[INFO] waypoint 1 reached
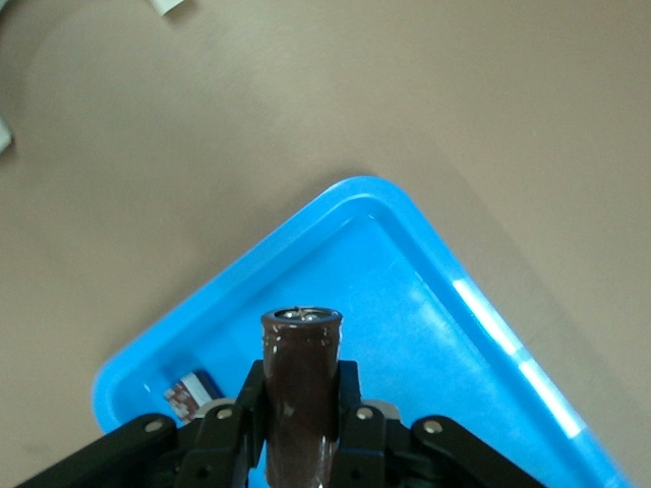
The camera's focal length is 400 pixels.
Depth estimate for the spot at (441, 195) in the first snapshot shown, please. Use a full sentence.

The range from the camera to the spot at (441, 195) in the first snapshot shown is 277 mm.

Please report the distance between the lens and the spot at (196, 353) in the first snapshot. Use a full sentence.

The spot at (196, 353) in the first snapshot sits 292 mm from the camera.

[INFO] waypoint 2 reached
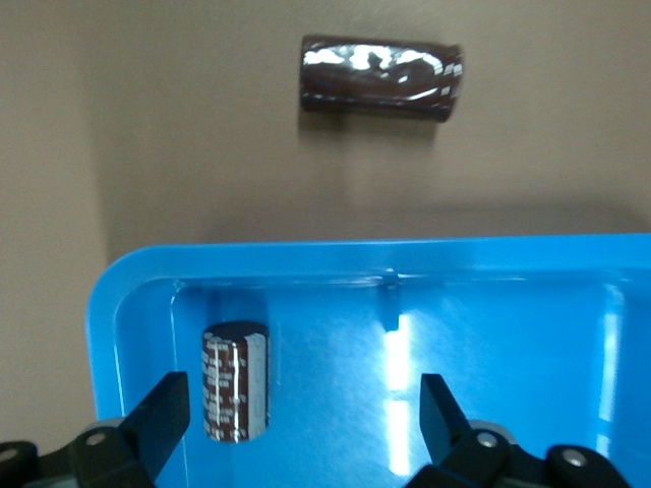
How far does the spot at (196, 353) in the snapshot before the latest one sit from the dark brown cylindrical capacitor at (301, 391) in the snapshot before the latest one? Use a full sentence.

The spot at (196, 353) in the snapshot before the latest one lies at a distance from the dark brown cylindrical capacitor at (301, 391) in the snapshot before the latest one of about 187 mm.

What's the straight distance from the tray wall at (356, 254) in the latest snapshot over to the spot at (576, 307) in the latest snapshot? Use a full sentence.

The direct distance between the tray wall at (356, 254) in the latest snapshot and the spot at (576, 307) in the latest snapshot works out to 115 mm.

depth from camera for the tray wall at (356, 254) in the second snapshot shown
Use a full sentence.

The tray wall at (356, 254) in the second snapshot shown appears at a camera distance of 155 mm.

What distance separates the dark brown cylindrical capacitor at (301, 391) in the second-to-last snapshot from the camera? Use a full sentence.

The camera sees the dark brown cylindrical capacitor at (301, 391) in the second-to-last snapshot at a depth of 130 mm.

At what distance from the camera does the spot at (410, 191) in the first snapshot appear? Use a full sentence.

Measured from the camera, the spot at (410, 191) in the first snapshot is 278 mm away.

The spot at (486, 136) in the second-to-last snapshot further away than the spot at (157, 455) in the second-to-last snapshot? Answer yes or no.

Yes

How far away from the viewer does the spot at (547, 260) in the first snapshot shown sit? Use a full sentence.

The spot at (547, 260) in the first snapshot shown appears at a camera distance of 274 mm.

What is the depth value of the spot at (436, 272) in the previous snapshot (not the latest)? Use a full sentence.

The camera depth at the spot at (436, 272) in the previous snapshot (not the latest) is 255 mm.

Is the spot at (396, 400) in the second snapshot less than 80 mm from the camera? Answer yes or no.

No

